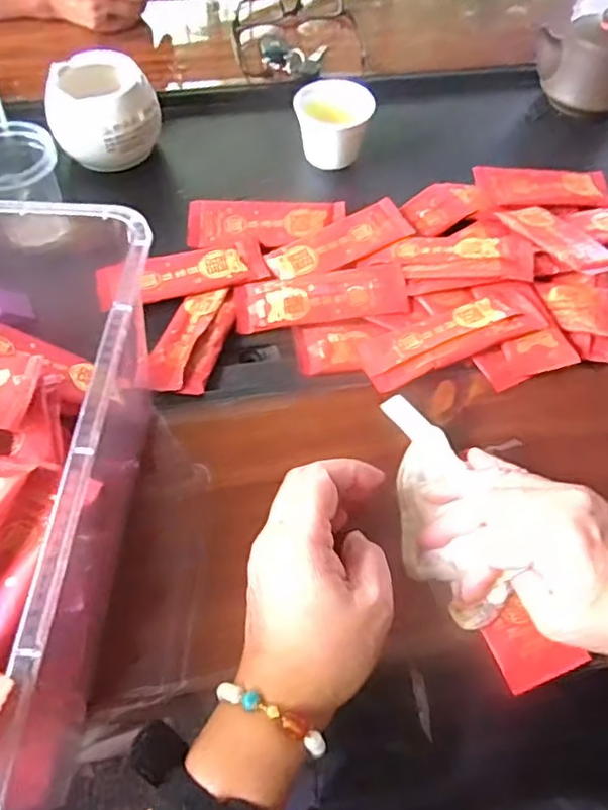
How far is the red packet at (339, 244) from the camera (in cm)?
52.9
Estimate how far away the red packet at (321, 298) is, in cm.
50.3
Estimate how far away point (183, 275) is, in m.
0.51
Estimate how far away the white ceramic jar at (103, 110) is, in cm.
58.9
